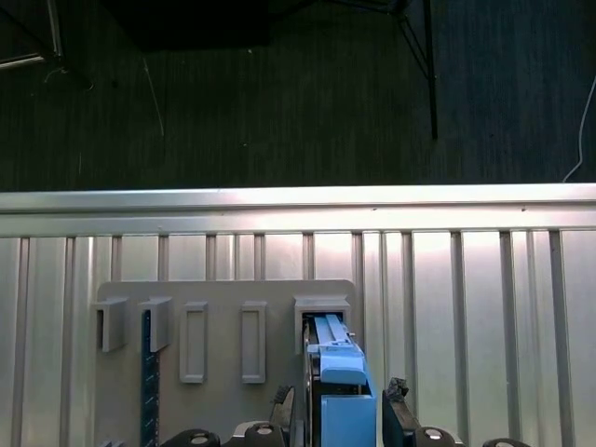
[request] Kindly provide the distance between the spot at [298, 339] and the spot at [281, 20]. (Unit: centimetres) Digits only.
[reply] 113.3
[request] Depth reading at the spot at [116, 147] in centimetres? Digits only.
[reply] 112.8
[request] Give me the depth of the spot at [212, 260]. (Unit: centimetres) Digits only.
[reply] 29.5
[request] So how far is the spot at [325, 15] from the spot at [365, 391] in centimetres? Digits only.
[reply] 122.6
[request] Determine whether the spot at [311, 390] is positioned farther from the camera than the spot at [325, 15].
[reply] No
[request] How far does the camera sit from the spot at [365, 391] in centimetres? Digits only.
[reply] 14.0
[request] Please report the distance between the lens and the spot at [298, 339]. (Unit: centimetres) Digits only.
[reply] 25.9
